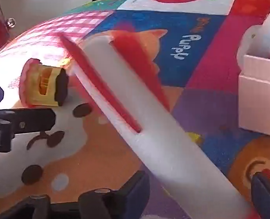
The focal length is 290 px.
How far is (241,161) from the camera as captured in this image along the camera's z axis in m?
0.20

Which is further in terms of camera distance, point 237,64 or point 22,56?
point 22,56

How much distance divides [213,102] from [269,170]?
0.09 m

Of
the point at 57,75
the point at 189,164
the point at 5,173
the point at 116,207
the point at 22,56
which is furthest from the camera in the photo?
the point at 22,56

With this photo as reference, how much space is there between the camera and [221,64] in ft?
1.01

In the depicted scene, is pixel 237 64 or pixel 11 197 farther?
pixel 237 64

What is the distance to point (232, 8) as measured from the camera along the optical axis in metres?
0.42

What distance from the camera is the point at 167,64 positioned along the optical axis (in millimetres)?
330

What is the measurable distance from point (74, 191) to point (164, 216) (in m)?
0.08

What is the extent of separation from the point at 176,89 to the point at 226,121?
69 millimetres

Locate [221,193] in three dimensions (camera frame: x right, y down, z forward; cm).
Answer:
(3.6, 3.7, 11.8)

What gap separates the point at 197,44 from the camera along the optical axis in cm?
35.2

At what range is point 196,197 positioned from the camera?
0.391 feet

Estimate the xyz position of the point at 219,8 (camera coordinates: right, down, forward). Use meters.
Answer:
(0.128, -0.162, 0.429)

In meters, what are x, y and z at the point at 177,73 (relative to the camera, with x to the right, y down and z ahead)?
(0.045, -0.039, 0.310)

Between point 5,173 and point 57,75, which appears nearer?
point 5,173

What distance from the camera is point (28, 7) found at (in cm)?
114.7

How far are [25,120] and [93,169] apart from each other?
2.65 inches

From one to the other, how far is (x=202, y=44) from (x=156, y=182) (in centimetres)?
20.8

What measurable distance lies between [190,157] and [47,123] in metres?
0.15

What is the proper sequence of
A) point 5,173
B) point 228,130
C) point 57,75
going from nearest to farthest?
point 228,130 < point 5,173 < point 57,75

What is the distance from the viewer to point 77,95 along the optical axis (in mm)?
322

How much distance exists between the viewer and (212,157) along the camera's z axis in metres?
0.21
